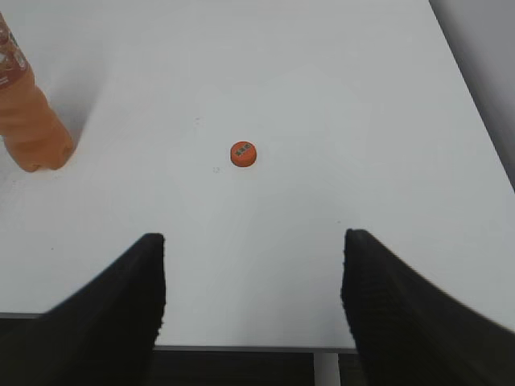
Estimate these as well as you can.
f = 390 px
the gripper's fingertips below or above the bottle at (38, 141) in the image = below
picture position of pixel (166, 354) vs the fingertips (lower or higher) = lower
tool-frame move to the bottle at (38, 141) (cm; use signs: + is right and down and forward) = -22, 6, 31
